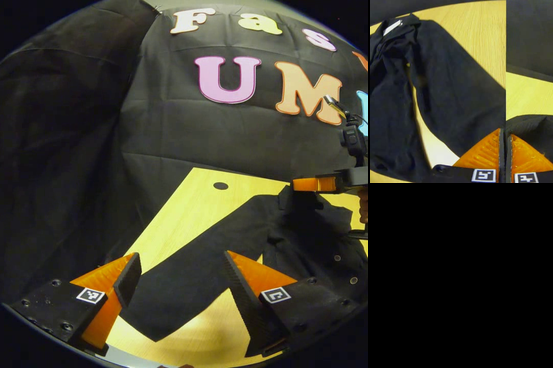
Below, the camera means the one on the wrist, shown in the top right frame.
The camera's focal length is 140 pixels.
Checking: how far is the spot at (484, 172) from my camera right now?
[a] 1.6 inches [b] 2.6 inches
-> b
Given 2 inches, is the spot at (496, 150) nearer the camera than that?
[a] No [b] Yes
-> a
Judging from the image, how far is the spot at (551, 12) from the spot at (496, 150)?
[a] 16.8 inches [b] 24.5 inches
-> a
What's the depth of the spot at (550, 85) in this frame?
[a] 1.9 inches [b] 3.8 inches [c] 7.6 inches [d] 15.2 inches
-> d
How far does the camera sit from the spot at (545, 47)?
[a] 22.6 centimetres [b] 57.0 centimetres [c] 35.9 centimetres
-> c
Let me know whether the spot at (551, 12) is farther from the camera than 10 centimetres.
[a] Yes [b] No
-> a
